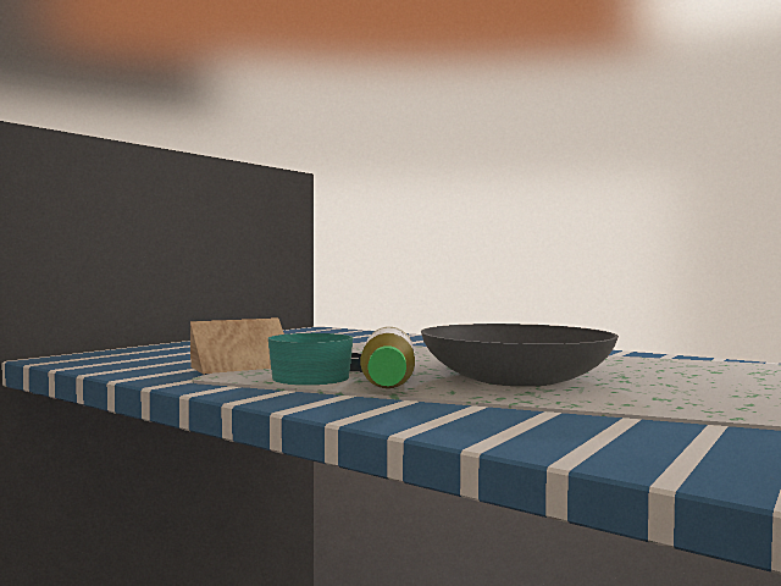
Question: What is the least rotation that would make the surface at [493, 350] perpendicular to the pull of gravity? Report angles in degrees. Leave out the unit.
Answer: 68

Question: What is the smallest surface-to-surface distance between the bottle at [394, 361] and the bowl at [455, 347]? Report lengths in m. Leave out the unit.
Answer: 0.011

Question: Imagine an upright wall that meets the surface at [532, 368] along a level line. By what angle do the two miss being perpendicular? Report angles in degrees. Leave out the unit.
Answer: 46

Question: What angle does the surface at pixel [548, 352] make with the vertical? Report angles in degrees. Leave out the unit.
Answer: 22

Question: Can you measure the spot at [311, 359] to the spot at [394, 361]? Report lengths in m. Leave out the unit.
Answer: 0.081

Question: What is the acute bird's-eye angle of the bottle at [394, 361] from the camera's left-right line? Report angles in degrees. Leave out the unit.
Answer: 89

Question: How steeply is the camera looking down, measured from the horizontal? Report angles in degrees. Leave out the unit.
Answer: 3

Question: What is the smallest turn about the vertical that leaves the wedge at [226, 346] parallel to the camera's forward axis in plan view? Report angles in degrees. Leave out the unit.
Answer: 59

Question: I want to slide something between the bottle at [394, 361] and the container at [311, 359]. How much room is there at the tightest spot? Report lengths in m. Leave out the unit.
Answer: 0.010

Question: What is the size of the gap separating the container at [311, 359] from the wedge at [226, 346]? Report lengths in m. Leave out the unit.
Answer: 0.035

